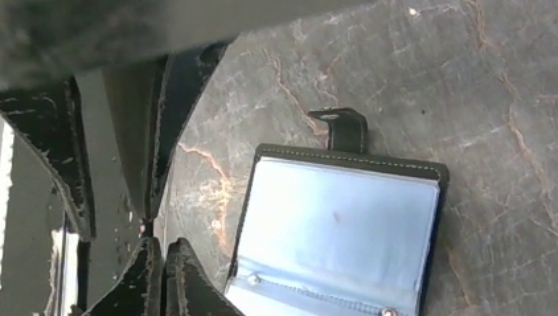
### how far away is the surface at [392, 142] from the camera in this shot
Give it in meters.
0.320 m

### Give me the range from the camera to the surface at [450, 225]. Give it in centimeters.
30.0 cm

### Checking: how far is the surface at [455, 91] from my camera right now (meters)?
0.318 m

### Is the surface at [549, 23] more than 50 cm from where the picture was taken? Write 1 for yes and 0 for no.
0

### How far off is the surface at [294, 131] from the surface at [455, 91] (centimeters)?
8.6 cm

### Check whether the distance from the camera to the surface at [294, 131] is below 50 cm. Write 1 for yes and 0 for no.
1

